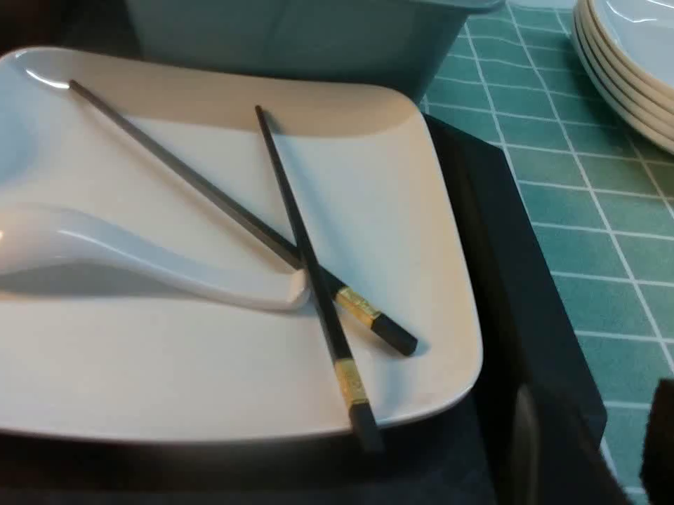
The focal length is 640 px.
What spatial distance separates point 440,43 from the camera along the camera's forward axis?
36.9 centimetres

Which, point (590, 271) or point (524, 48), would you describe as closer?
point (590, 271)

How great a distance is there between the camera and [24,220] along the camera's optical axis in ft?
0.88

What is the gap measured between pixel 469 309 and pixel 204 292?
11.1 cm

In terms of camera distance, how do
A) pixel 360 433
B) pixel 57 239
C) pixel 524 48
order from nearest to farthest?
pixel 360 433, pixel 57 239, pixel 524 48

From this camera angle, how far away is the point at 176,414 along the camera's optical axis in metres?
0.23

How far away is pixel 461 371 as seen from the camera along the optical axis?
233 millimetres

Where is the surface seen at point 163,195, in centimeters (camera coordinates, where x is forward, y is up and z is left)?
(31.3, 2.7, 8.3)

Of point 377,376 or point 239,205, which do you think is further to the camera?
point 239,205

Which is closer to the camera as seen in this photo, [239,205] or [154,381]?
[154,381]

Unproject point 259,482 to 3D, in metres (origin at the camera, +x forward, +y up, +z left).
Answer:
(0.219, -0.079, 0.026)

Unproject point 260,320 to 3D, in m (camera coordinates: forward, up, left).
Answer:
(0.262, -0.028, 0.031)

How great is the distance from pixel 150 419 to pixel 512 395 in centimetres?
12.9

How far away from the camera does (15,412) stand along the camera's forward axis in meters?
0.21

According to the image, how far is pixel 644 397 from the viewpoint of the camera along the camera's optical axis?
0.898 ft

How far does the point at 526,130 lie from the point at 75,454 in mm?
342

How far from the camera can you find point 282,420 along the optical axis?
223mm

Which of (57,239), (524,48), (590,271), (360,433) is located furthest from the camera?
(524,48)

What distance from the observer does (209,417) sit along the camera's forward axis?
22.3 centimetres

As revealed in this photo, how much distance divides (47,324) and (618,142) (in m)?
0.38

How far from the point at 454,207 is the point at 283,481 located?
0.551 feet

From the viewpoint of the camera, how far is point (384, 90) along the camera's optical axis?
0.38 m

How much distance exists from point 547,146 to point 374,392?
0.850 feet
